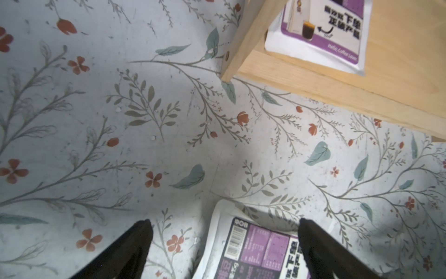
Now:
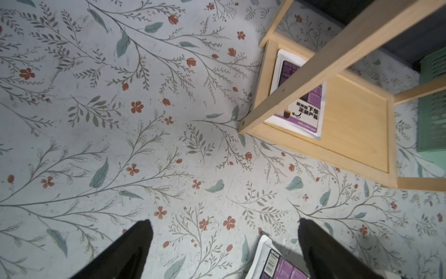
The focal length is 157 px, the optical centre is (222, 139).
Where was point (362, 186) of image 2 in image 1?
[409, 144]
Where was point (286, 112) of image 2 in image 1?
[306, 27]
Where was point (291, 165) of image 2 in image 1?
[312, 126]
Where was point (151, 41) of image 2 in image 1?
out of view
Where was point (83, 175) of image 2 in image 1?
out of view
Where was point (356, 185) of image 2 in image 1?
[401, 144]
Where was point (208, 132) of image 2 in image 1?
[164, 83]
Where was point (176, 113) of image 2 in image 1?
[92, 50]
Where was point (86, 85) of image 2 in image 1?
out of view
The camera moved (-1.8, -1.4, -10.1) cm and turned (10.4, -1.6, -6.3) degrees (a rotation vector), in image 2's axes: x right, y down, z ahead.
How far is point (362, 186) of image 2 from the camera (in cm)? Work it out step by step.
Same point in image 1: (409, 144)
Lens distortion: small
Corrected for the turn = (409, 144) rotated by (-10.4, 1.6, 6.3) degrees = (424, 196)
Shift in x = 424 - 362 = 62 px
Pixels from centre = 424 - 222 = 202 px
Depth = (focal length · move right - pixels from centre · move ahead) / shift = (157 · (-1.8) - 202 · (-10.1)) / 62 = (-282.6 - (-2040.2)) / 62 = 1757.6 / 62 = 28.3 cm
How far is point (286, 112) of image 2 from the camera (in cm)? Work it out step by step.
Same point in image 1: (306, 27)
Lens distortion: small, but non-square pixels can throw off triangulation
Depth by eye ≈ 23.5 cm
